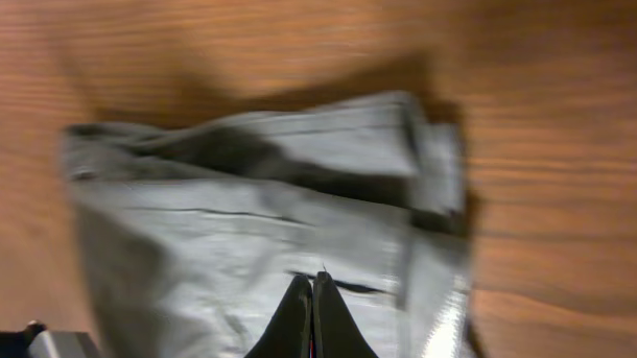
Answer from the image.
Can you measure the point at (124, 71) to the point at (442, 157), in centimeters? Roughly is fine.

Approximately 21 cm

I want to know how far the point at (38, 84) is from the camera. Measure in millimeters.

Approximately 255 mm

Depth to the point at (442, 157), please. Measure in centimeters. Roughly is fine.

Approximately 17 cm

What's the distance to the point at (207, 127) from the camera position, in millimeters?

Approximately 204 mm

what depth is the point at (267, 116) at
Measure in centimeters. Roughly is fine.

Approximately 19 cm

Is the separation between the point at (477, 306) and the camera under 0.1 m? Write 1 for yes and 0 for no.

0

